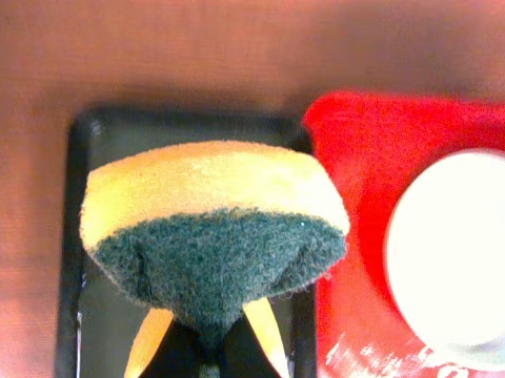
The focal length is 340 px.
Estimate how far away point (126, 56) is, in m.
0.302
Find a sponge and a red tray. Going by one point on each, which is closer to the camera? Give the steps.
Sponge: at (214, 230), depth ≈ 6.5 cm
Red tray: at (382, 135), depth ≈ 32.2 cm
Comparison: 6.5 < 32.2
Answer: sponge
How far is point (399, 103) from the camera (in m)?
0.318
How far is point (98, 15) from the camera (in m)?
0.303
